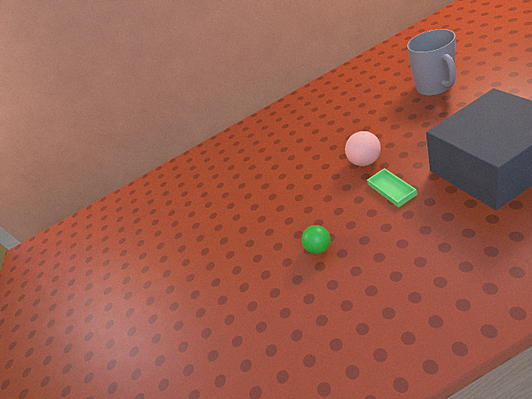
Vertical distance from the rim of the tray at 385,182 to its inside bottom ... 0.009 m
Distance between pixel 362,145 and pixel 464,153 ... 0.151 m
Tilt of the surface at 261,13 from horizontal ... 90°
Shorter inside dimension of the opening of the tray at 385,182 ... 0.030 m
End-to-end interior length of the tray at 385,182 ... 0.065 m
